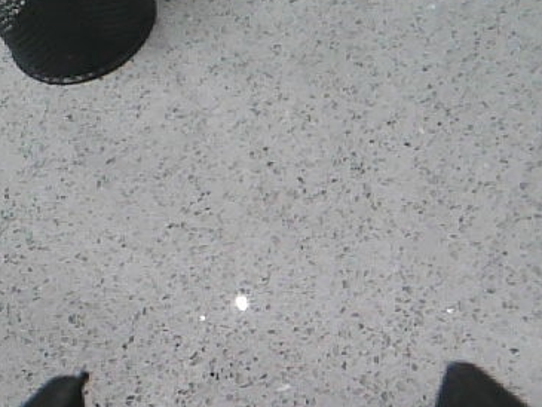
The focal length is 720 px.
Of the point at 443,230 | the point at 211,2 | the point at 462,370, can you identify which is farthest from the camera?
the point at 211,2

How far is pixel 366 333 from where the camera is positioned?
0.933ft

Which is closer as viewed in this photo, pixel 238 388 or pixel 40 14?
pixel 238 388

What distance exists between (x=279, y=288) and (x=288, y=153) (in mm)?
67

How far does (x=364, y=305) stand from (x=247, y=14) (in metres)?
0.175

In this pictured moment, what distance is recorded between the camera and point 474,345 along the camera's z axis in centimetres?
27.4

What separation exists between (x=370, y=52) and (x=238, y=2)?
0.081m

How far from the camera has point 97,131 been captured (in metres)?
0.361

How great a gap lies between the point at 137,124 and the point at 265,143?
2.64 inches

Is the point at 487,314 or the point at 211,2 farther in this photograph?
the point at 211,2

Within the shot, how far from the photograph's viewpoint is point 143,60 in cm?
38.0

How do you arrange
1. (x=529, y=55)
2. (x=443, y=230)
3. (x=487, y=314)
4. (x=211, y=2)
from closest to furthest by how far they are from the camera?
1. (x=487, y=314)
2. (x=443, y=230)
3. (x=529, y=55)
4. (x=211, y=2)

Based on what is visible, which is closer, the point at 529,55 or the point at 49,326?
the point at 49,326

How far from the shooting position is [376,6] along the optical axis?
369mm

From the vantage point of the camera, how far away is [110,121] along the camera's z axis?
363mm

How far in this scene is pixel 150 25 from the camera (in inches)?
15.31

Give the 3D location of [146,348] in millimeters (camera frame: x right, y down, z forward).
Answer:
(-51, 60, 298)

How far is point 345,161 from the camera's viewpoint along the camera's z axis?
0.327 metres

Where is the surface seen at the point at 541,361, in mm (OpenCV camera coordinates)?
(99, 58, 267)

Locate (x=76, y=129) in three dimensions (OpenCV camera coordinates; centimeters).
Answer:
(-9.7, -3.7, 36.4)

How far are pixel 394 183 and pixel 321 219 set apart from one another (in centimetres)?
3.5

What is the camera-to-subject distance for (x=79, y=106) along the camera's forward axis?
14.64 inches

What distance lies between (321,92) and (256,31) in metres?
0.055
